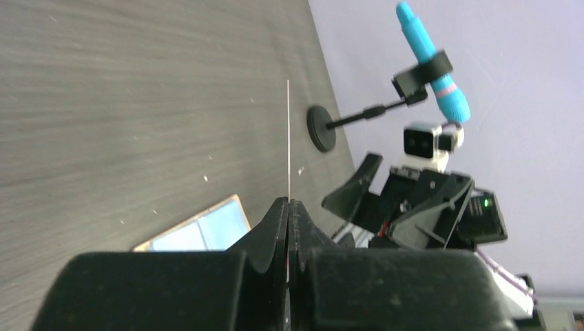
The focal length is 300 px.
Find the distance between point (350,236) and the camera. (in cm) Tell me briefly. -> Estimated at 66.7 cm.
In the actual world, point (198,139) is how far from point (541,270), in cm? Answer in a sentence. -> I'd say 80.5 cm.
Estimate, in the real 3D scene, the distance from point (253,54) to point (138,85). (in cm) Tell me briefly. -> roughly 24.5 cm
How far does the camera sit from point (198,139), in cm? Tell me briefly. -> Approximately 37.4 cm.
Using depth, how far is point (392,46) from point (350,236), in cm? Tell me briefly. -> About 48.0 cm, straight-line.
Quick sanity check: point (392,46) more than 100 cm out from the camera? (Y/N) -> N
